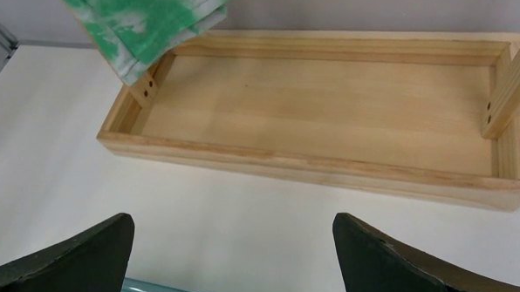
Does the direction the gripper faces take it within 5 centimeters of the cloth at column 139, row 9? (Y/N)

N.

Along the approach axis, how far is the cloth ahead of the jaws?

26.7 centimeters.

